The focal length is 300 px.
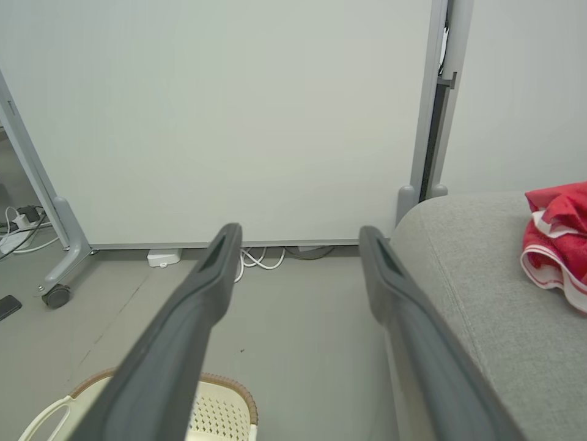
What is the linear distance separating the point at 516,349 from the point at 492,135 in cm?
58.0

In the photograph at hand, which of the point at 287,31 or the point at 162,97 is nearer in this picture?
the point at 287,31

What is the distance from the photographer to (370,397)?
0.54m

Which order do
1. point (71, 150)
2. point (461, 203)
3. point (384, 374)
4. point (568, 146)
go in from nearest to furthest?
point (461, 203) < point (384, 374) < point (568, 146) < point (71, 150)

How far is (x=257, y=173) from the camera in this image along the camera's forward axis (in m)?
0.75

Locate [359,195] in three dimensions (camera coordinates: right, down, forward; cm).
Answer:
(16.8, -6.4, 76.0)

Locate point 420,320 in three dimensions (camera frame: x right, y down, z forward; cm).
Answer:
(3.0, 2.4, 7.0)

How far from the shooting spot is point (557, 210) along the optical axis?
25.4cm

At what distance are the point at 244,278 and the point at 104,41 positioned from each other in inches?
25.02

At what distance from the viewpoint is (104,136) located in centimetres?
72.8

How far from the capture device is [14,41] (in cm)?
62.7

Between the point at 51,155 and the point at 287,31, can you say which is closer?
the point at 287,31

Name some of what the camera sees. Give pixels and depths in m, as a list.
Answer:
- seat [501,342]: 0.241 m

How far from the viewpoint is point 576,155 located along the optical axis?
0.65 m

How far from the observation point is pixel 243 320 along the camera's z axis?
722 mm

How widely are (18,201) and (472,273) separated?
195.3 centimetres

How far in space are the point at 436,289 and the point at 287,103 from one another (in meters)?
0.50

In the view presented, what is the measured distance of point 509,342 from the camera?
23.7cm
